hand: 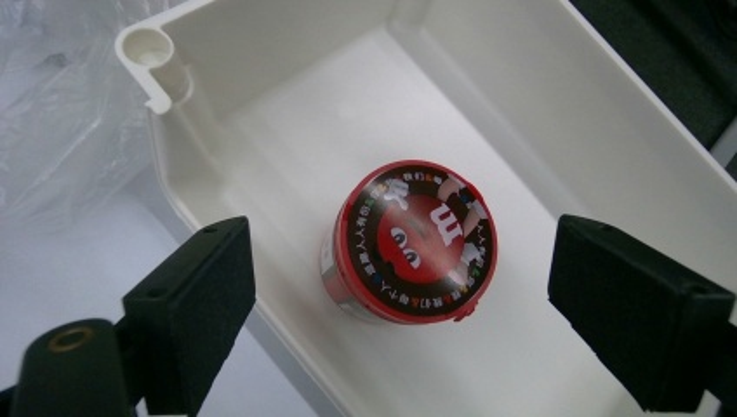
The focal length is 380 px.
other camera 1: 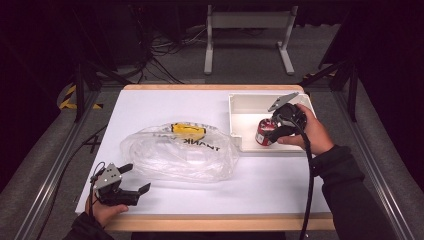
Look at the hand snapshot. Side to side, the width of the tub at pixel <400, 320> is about 65 millimetres.
